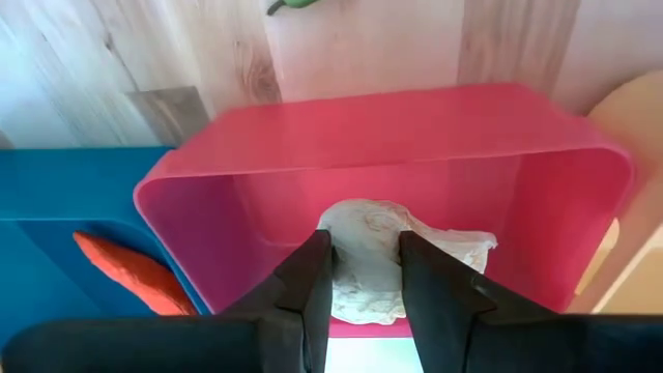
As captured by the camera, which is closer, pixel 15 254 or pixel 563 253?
pixel 563 253

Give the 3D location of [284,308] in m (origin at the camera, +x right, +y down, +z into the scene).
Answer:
(-0.009, 0.021, 0.060)

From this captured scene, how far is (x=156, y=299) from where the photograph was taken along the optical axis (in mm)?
261

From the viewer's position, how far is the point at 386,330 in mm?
194

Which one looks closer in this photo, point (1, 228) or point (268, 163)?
point (268, 163)

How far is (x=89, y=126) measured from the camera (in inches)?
7.63

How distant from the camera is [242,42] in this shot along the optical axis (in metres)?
0.157

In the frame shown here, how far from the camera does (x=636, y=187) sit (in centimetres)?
11.7

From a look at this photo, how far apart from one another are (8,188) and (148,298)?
12.9 cm

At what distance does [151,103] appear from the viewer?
0.181 metres

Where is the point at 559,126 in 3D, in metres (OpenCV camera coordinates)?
(0.079, -0.022, 0.117)

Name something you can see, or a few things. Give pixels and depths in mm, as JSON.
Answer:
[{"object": "carrot", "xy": [131, 275], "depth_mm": 250}, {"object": "dark blue basket", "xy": [42, 197], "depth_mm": 161}, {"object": "wrinkled white garlic", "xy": [385, 254], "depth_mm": 104}, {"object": "glossy red basket", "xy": [415, 135], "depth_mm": 126}]

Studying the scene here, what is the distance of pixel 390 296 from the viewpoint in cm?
10.5

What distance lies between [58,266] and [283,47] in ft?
0.947

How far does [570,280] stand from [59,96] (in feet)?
0.903

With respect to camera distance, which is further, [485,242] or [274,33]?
[274,33]

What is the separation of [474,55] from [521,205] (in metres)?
0.091

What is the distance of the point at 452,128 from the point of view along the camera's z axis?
4.96 inches
